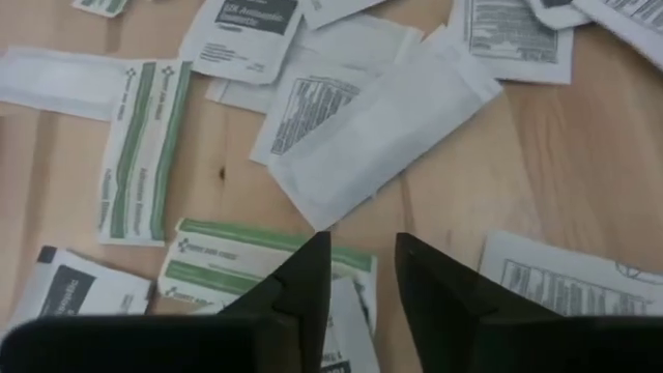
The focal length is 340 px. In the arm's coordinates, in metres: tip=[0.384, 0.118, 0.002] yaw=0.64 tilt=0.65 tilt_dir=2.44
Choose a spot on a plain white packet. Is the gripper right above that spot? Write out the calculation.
Plain white packet: at (436, 88)
Where the gripper would land: (375, 247)
Gap right in the image ≈ 0.026 m
Gap up in the image ≈ 0.060 m
Image right, in the arm's axes = (cos(yaw), sin(yaw)) = (cos(0.64), sin(0.64)) = (0.802, 0.597)
Image up, in the arm's axes = (-sin(yaw), cos(yaw)) = (-0.597, 0.802)
Move = gap right · image right + gap up · image up = 0.026 · (0.802, 0.597) + 0.060 · (-0.597, 0.802) = (-0.015, 0.064) m
Goal = tip + move = (0.384, 0.118) + (-0.015, 0.064) = (0.369, 0.182) m
Distance to move = √((-0.015)² + 0.064²) = 0.066 m
Lined up (within 0.02 m)? 0.066 ≥ 0.02, so no
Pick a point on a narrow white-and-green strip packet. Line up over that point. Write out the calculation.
Narrow white-and-green strip packet: at (148, 114)
Where the gripper would land: (375, 247)
Gap right in the image ≈ -0.099 m
Gap up in the image ≈ 0.058 m
Image right, in the arm's axes = (cos(yaw), sin(yaw)) = (cos(0.64), sin(0.64)) = (0.802, 0.597)
Image up, in the arm's axes = (-sin(yaw), cos(yaw)) = (-0.597, 0.802)
Move = gap right · image right + gap up · image up = -0.099 · (0.802, 0.597) + 0.058 · (-0.597, 0.802) = (-0.114, -0.013) m
Goal = tip + move = (0.384, 0.118) + (-0.114, -0.013) = (0.270, 0.105) m
Distance to move = √((-0.114)² + (-0.013)²) = 0.115 m
Lined up before the move (within 0.02 m)? 0.115 ≥ 0.02, so no
